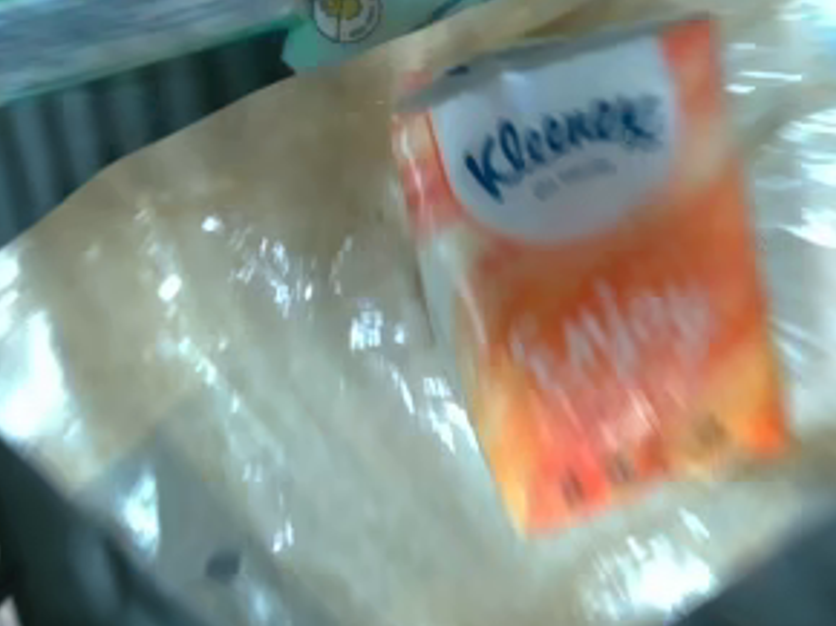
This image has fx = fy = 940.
Q1. How wide does the hand have to open to take the orange Kleenex tissue pack, in meters? Tell me briefly.
A1. 0.053 meters wide.

Q2. How long is the orange Kleenex tissue pack at its longest point, in meters? Tell me briefly.
A2. Somewhere around 0.074 meters.

Q3. Find the depth of the orange Kleenex tissue pack. In meters, please. Answer in a sentence.
A3. The camera is 0.143 meters from the orange Kleenex tissue pack.

